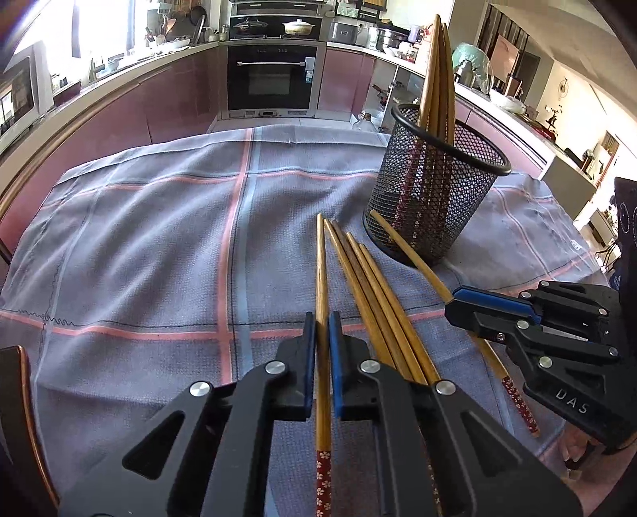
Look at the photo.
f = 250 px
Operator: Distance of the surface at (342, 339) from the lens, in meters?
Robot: 0.101 m.
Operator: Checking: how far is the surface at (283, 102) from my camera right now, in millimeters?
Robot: 1939 mm.
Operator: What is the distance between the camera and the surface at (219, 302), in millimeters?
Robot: 136 mm.
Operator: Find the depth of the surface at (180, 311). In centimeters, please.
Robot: 12.8 cm.
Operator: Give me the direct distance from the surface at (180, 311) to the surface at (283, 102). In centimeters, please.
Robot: 234.8 cm.
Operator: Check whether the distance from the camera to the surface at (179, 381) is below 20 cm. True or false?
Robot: True.
